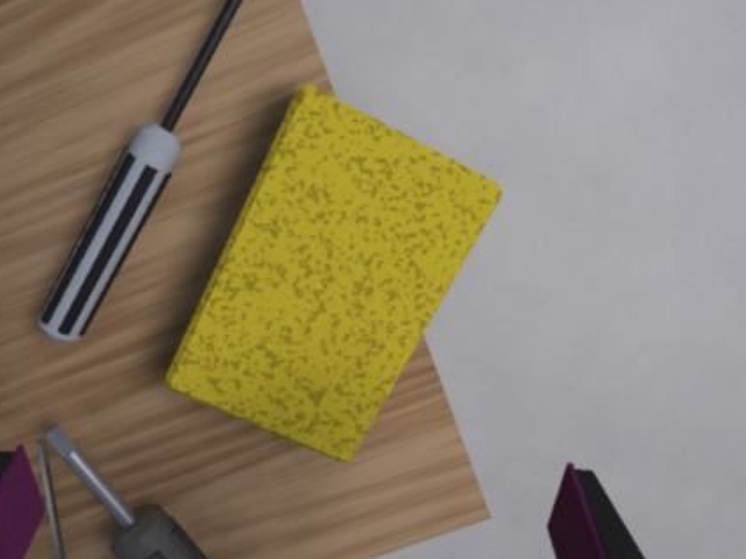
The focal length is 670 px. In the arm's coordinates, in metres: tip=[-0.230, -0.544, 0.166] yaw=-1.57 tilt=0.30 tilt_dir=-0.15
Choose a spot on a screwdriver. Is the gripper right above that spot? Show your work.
Screwdriver: pixel (147, 163)
Going straight down, the gripper lands at: (300, 346)
Gap right in the image: about -0.043 m
Gap up in the image: about 0.049 m
Image right, in the arm's axes = (cos(yaw), sin(yaw)) = (cos(-1.57), sin(-1.57)) = (0.001, -1.000)
Image up, in the arm's axes = (-sin(yaw), cos(yaw)) = (1.000, 0.001)
Move = gap right * image right + gap up * image up = -0.043 * (0.001, -1.000) + 0.049 * (1.000, 0.001) = (0.049, 0.043) m
Target = tip + move = (-0.230, -0.544) + (0.049, 0.043) = (-0.181, -0.501) m
Distance to move = sqrt(0.049^2 + 0.043^2) = 0.065 m
Lined up (within 0.02 m)? 0.065 >= 0.02, so no
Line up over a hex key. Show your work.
Hex key: pixel (62, 556)
Going straight down, the gripper lands at: (300, 346)
Gap right in the image: about -0.084 m
Gap up in the image: about -0.089 m
Image right, in the arm's axes = (cos(yaw), sin(yaw)) = (cos(-1.57), sin(-1.57)) = (0.001, -1.000)
Image up, in the arm's axes = (-sin(yaw), cos(yaw)) = (1.000, 0.001)
Move = gap right * image right + gap up * image up = -0.084 * (0.001, -1.000) + (-0.089) * (1.000, 0.001) = (-0.089, 0.084) m
Target = tip + move = (-0.230, -0.544) + (-0.089, 0.084) = (-0.319, -0.460) m
Distance to move = sqrt((-0.089)^2 + 0.084^2) = 0.122 m
Lined up to begin with (within 0.02 m)? 0.122 >= 0.02, so no
